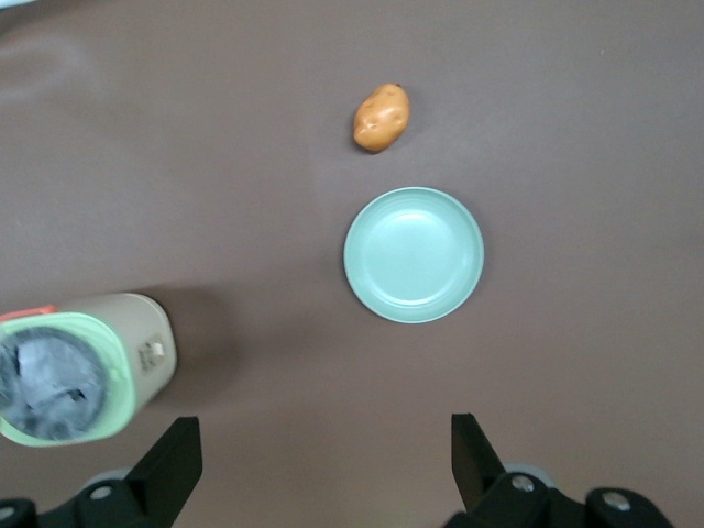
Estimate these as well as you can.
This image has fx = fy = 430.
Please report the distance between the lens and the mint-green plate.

The mint-green plate sits about 62.5cm away.

